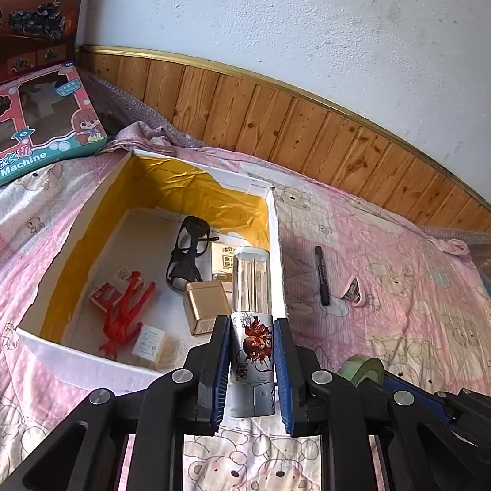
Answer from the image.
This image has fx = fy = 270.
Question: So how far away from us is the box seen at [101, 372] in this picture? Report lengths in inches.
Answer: 6.9

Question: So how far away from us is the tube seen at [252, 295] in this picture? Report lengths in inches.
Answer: 4.9

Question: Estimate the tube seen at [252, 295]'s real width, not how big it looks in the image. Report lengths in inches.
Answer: 0.7

